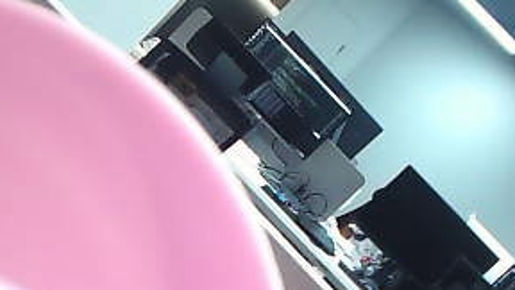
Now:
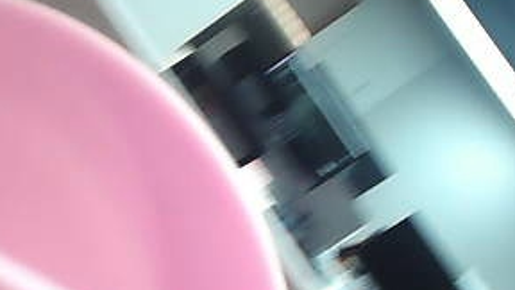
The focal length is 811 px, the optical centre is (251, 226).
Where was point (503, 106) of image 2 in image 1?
[490, 40]
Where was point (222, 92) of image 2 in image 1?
[199, 74]
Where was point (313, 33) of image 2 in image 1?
[283, 4]
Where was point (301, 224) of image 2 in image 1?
[296, 198]
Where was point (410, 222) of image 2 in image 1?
[406, 177]
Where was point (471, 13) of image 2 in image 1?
out of view
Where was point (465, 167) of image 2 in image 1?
[454, 112]
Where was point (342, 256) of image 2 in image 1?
[340, 225]
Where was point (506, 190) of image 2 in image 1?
[499, 129]
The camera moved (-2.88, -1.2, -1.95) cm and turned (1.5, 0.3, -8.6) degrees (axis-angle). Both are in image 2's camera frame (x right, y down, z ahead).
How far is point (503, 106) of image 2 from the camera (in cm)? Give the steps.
Match in image 1: (490, 40)
Lens distortion: small
With the camera's turn undone = (490, 40) rotated by (-1.5, -0.3, 8.6) degrees = (508, 100)
Disparity in y = 100 - 106 = -6 px, too small to triangulate
Depth by eye ≈ 522.7 cm
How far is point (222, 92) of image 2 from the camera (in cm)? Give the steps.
Match in image 1: (199, 74)
Lens distortion: small
With the camera's turn undone = (199, 74) rotated by (-1.5, -0.3, 8.6) degrees = (217, 89)
Disparity in x = 217 - 222 = -5 px, too small to triangulate
Depth by eye ≈ 287.1 cm
